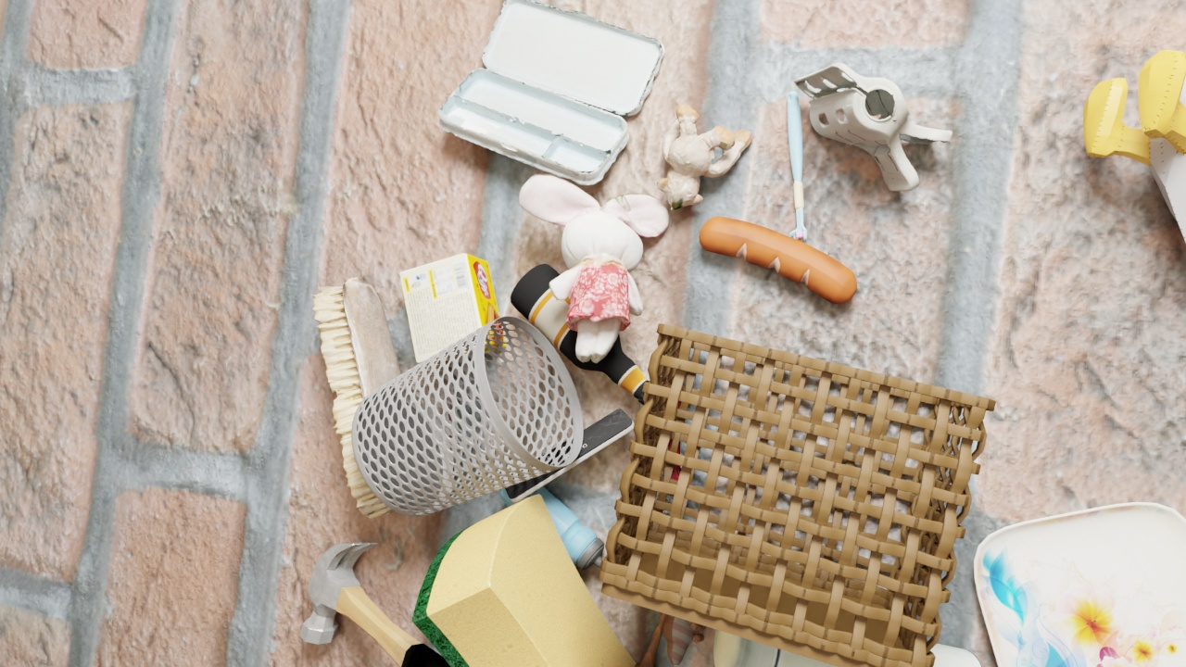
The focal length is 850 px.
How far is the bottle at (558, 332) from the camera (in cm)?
88.5
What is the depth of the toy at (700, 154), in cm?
87.0
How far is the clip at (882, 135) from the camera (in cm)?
79.8
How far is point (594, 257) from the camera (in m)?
0.80
